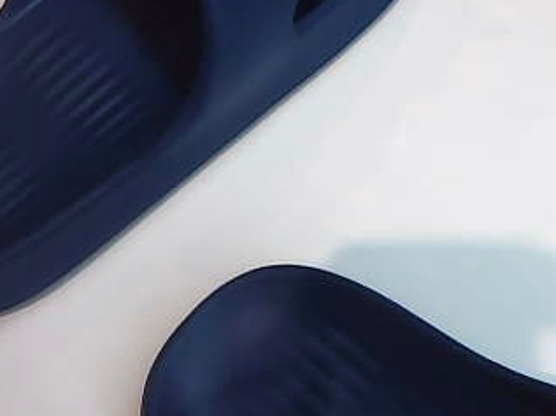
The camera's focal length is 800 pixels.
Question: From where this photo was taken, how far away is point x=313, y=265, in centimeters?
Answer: roughly 28.1 cm

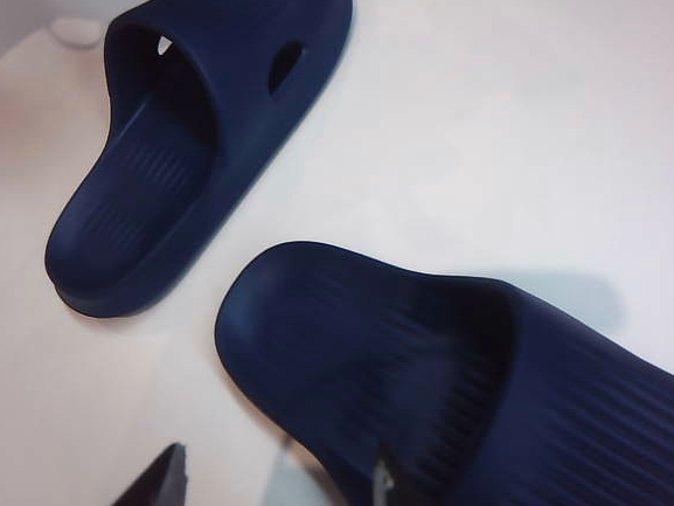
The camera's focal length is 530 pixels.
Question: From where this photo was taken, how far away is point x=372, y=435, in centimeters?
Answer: roughly 22.3 cm

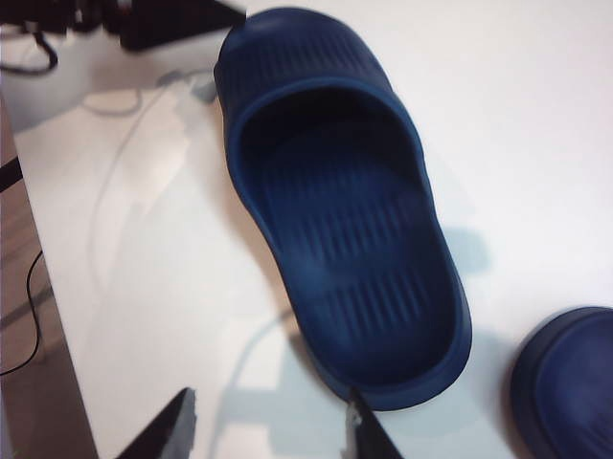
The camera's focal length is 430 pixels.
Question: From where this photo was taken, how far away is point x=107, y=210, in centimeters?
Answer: roughly 30.9 cm

